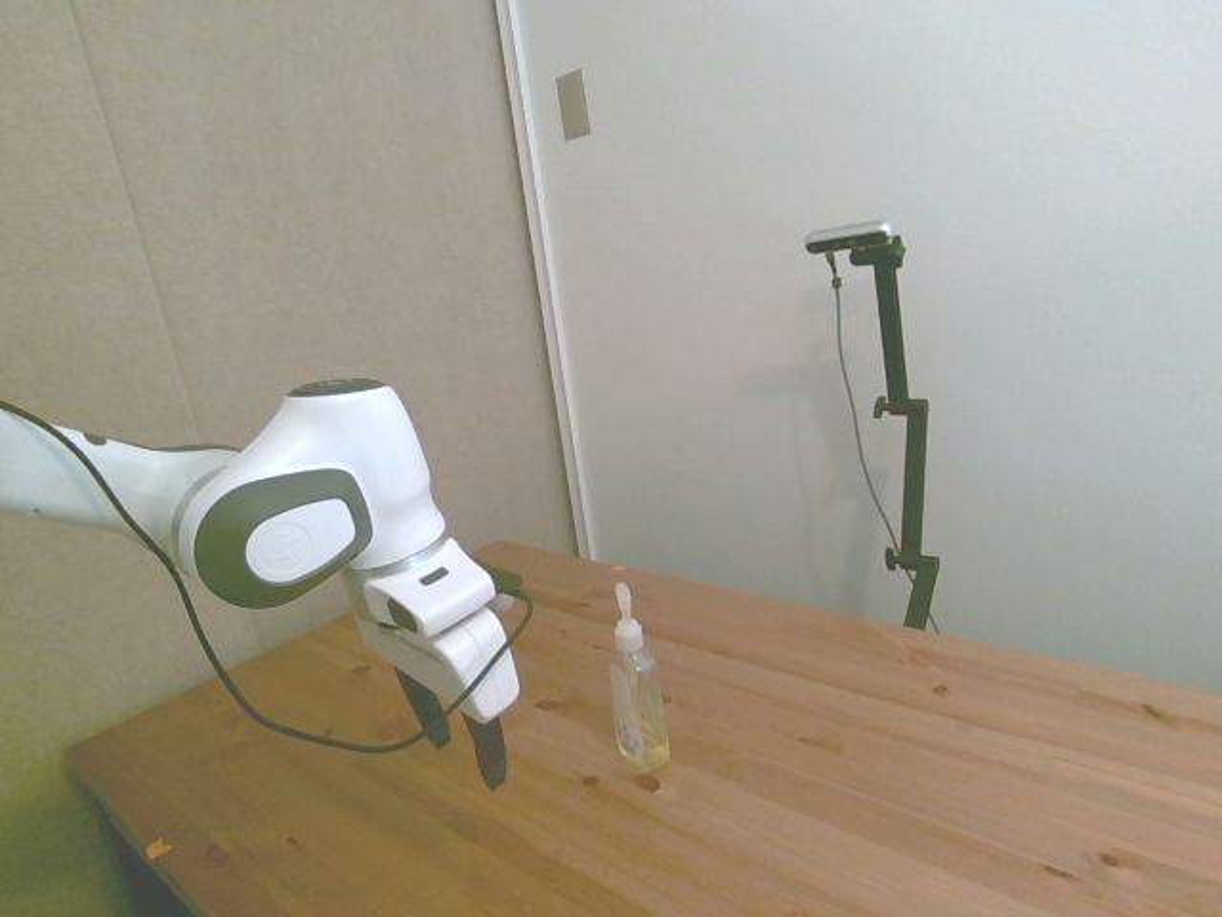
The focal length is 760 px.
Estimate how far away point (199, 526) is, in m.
0.469
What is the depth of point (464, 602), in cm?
54.1
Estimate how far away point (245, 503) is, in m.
0.469
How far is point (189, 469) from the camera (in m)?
0.537
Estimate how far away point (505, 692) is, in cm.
55.7
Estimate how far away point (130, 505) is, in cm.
52.9
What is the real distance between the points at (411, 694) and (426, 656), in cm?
11.0
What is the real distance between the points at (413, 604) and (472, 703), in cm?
8.7
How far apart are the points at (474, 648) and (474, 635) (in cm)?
0.9
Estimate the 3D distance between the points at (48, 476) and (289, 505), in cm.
16.1
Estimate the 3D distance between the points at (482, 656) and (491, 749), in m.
0.117
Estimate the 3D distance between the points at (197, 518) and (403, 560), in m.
0.140
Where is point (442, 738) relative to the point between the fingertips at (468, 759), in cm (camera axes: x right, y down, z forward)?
-2.9, -0.9, 2.6
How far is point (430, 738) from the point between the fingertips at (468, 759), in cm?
4.4
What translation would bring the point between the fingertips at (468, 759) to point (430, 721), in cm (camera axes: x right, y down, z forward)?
-3.7, -2.8, 1.6
